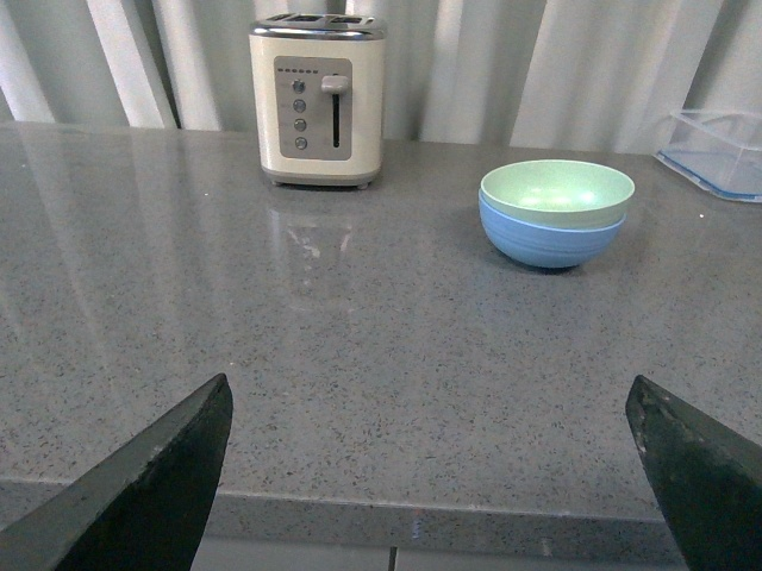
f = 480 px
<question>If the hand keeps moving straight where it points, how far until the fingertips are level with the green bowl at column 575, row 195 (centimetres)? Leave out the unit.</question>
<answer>38.2</answer>
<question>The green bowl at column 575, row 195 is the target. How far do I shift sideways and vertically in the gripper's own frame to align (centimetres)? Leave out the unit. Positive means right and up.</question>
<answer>(18.7, -8.4)</answer>
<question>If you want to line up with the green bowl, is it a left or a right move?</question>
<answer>right</answer>
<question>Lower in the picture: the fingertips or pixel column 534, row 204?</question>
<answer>the fingertips</answer>
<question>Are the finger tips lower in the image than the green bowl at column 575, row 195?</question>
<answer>yes</answer>
